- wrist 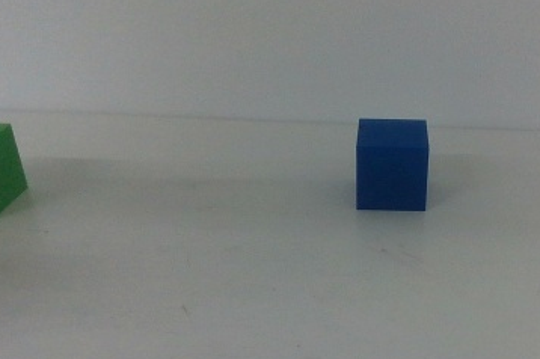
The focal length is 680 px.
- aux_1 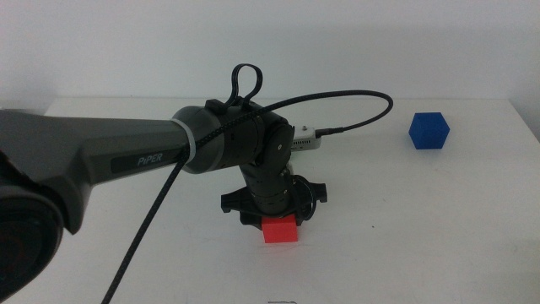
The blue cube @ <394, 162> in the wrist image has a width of 4.9 cm.
